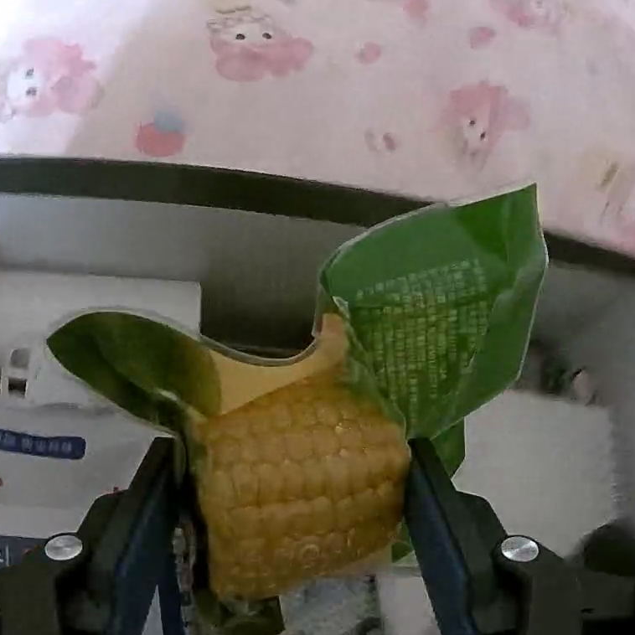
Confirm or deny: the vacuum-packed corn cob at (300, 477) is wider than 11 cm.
no
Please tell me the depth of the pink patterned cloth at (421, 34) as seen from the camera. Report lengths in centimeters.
38.6 cm
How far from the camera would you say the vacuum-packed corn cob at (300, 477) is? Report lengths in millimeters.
103 mm
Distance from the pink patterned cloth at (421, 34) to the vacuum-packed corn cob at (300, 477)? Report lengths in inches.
16.3 in
